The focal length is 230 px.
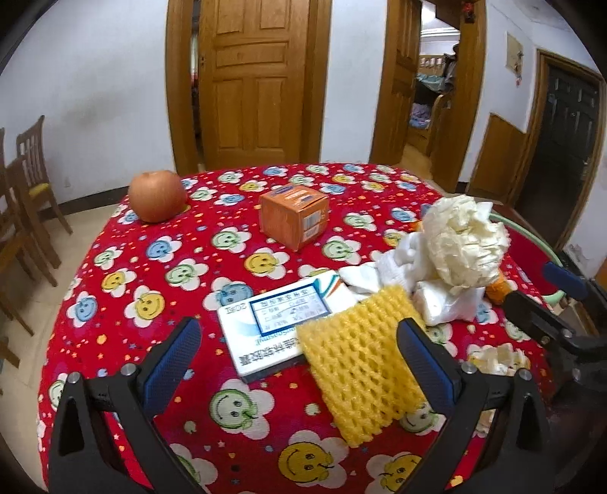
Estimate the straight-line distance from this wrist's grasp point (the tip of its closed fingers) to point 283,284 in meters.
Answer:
0.058

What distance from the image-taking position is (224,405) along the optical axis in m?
0.111

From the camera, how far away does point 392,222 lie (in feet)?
0.883

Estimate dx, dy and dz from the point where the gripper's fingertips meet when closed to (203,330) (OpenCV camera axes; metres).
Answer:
(-0.069, 0.021, 0.019)

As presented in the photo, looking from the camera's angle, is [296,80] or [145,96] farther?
[296,80]

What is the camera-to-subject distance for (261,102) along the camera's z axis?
1.389 meters

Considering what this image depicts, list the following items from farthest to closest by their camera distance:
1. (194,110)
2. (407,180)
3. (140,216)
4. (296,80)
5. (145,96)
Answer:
(194,110) > (296,80) > (145,96) > (407,180) > (140,216)

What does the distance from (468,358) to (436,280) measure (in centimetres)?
7.3

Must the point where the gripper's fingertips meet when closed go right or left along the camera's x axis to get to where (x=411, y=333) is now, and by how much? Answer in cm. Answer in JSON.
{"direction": "right", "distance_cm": 5.0}

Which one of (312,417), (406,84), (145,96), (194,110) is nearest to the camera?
(312,417)

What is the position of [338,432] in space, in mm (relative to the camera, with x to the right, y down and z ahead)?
(22, 102, 101)

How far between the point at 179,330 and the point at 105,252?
0.667 feet

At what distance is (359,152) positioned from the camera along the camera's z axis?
1.486 meters

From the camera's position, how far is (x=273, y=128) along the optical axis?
4.966 ft

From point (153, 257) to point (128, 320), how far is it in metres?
0.077

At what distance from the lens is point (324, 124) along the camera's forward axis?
132.8 centimetres

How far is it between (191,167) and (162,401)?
1.687 metres

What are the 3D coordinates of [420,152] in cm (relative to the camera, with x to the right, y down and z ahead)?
(167.2, -138.9, 274.1)

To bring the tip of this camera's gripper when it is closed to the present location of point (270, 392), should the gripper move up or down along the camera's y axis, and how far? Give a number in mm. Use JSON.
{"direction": "down", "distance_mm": 50}

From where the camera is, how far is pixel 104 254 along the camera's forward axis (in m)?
0.194

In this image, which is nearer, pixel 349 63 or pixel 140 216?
pixel 140 216

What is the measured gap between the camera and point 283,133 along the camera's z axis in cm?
153.4

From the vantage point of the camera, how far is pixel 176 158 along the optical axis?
1306 millimetres

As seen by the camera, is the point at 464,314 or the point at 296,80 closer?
the point at 464,314

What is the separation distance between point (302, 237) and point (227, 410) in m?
0.152

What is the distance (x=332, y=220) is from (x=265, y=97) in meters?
1.545

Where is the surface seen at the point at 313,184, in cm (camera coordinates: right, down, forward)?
(2.0, -9.9, 33.3)
